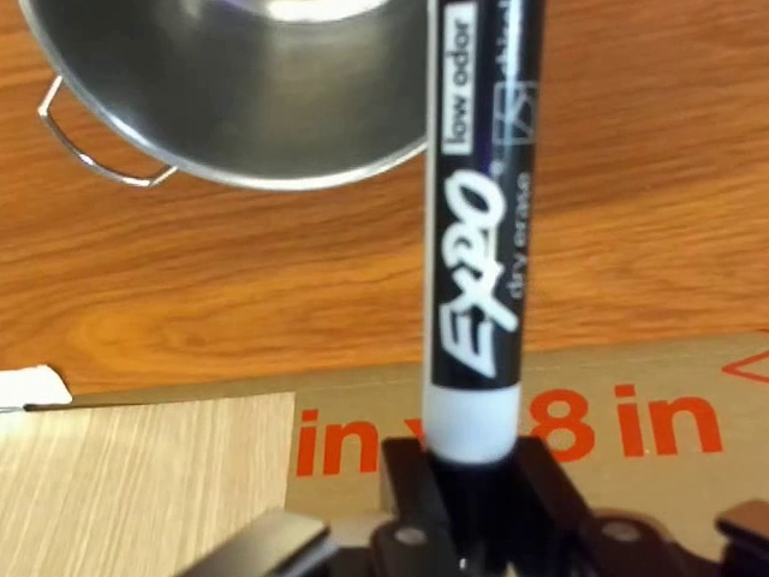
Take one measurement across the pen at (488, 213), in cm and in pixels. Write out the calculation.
Physical size ≈ 1.6 cm
Edges: (425, 212), (529, 214)
Size in the image = √((529 − 425)² + (214 − 212)²) = 104 px
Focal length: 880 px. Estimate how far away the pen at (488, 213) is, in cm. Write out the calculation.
Depth = focal length × physical size ÷ size in the image = 880 × 1.6 ÷ 104 = 13.5 cm
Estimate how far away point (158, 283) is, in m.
0.337
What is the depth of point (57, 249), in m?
0.328
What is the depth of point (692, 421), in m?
0.321
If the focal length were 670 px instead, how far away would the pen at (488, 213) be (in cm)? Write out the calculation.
Depth = focal length × physical size ÷ size in the image = 670 × 1.6 ÷ 104 = 10.3 cm
